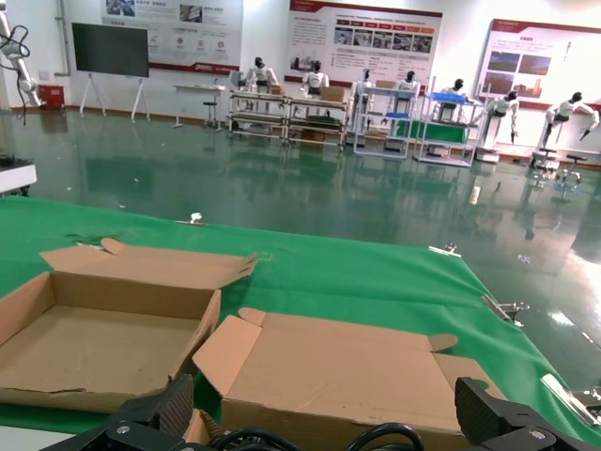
Prompt: Is the camera closer to the spot at pixel [213, 416] than to the spot at pixel [41, 21]? (Y/N)
Response: Y

Prompt: From the camera, how far is the spot at pixel [337, 194]? Reply in plain English.
Response: Its depth is about 4.20 meters.

Prompt: Now find how far the spot at pixel [337, 194] is from the spot at pixel [213, 416]. Reply in plain English.
Response: approx 3.90 meters

Prompt: How far does the spot at pixel [146, 101] lie from the point of view of this shot? Reply in plain English.
Response: It's about 6.45 meters away.

